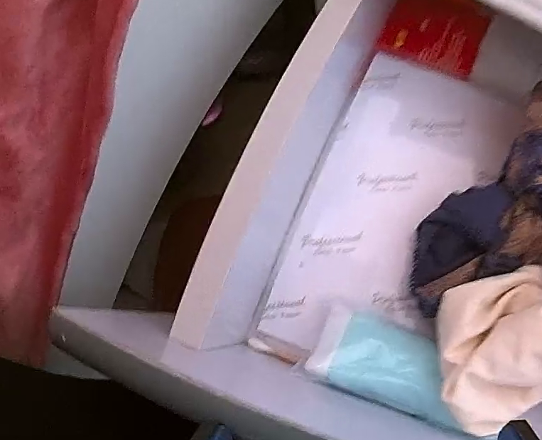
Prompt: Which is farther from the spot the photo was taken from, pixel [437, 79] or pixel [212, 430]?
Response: Looks like pixel [437, 79].

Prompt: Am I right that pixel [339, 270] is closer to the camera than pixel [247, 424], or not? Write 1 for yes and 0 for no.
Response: 0

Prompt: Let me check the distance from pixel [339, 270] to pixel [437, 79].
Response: Close to 154mm.

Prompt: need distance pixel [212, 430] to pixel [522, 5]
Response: Estimated: 237mm.

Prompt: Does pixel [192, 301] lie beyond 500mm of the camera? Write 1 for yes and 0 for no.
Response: 0

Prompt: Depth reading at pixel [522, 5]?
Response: Close to 185mm.

